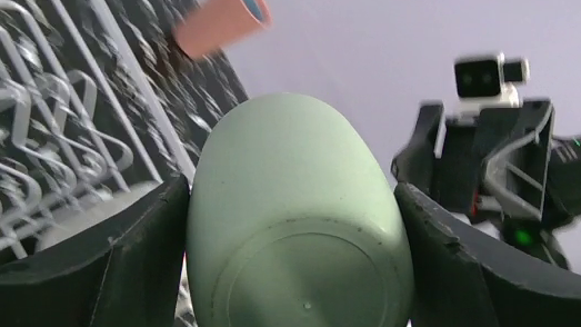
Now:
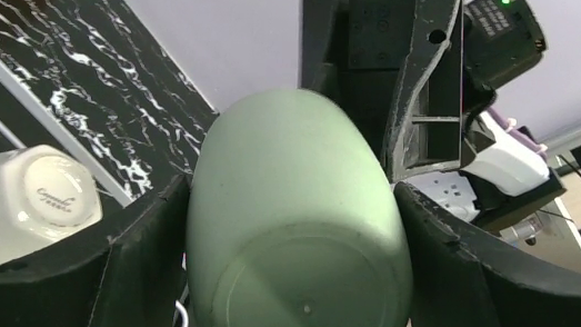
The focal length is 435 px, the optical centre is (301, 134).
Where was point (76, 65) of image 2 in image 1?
[195, 126]
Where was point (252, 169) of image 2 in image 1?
moved
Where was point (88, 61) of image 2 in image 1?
[204, 125]
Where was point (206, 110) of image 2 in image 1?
hidden
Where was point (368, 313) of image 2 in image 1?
moved
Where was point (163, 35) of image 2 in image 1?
hidden
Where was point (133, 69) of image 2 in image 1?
hidden
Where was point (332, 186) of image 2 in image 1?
moved
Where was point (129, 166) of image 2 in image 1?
hidden
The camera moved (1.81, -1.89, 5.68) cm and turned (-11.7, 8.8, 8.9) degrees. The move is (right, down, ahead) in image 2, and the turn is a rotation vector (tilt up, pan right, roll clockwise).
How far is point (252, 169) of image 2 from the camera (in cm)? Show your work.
In image 1: it moved, so can't triangulate
Estimated depth ≈ 11.8 cm
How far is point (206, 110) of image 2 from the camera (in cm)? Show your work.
In image 1: hidden, so can't triangulate
Estimated depth ≈ 71.1 cm
